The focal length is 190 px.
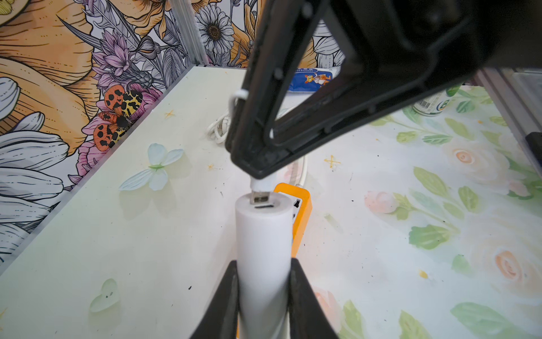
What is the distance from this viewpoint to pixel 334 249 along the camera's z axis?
9.70 inches

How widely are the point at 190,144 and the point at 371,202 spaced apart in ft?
1.104

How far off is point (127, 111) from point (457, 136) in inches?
26.60

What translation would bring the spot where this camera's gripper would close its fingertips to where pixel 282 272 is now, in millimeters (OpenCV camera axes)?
(7, -9, -17)

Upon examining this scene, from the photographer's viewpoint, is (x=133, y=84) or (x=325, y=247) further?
(x=133, y=84)

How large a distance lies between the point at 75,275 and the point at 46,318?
0.146 feet

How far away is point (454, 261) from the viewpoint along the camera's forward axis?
226 millimetres

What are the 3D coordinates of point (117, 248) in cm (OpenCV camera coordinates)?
(-21.4, 11.4, 27.5)

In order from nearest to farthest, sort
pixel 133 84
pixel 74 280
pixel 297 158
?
pixel 297 158, pixel 74 280, pixel 133 84

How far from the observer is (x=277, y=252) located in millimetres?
74

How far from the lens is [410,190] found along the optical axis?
283 millimetres

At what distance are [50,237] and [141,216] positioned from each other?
0.464ft

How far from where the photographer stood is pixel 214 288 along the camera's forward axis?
9.18 inches

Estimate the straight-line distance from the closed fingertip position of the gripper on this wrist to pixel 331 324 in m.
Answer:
0.170

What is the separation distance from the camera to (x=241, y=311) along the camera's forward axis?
84 mm

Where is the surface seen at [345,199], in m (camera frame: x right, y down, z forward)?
(0.119, 0.049, 0.285)

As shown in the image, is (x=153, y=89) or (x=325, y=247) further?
(x=153, y=89)

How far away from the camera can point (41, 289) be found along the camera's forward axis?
252mm

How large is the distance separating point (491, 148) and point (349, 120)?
0.417 m

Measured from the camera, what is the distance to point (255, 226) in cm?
7.1

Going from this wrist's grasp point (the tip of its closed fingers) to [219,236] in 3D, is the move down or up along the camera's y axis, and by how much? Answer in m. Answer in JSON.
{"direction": "down", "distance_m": 0.046}

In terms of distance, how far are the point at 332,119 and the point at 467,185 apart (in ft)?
1.142

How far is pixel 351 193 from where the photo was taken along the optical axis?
0.290 m

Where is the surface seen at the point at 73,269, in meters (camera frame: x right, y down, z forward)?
(-0.266, 0.137, 0.264)

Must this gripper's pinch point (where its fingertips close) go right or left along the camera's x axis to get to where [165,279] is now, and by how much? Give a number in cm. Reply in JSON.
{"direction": "left", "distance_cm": 12.9}

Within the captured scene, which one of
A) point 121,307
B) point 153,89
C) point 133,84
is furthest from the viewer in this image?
point 153,89

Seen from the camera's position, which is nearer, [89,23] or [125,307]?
[125,307]
